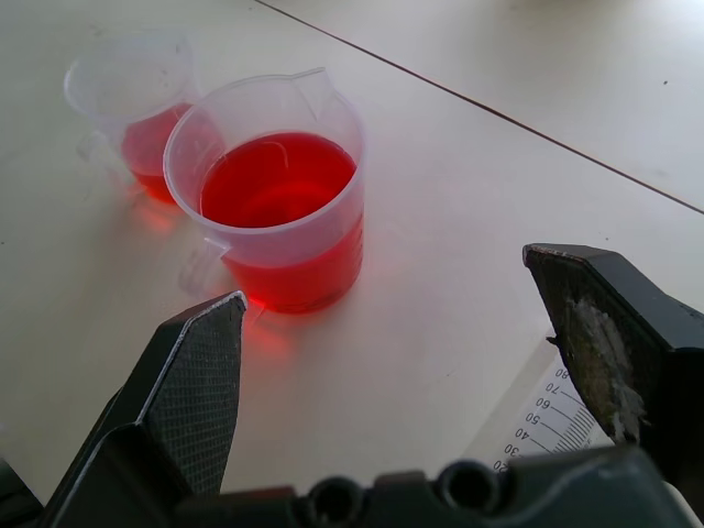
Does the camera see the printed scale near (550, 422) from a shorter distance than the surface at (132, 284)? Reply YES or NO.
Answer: YES
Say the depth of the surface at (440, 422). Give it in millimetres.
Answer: 226 millimetres, roughly.
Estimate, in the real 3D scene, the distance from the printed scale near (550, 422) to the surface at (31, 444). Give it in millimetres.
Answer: About 275 millimetres.
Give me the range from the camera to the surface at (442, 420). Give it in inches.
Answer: I'd say 9 inches.
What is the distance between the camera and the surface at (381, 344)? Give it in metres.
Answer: The depth is 0.25 metres.
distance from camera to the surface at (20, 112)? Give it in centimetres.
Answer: 33 centimetres or so.
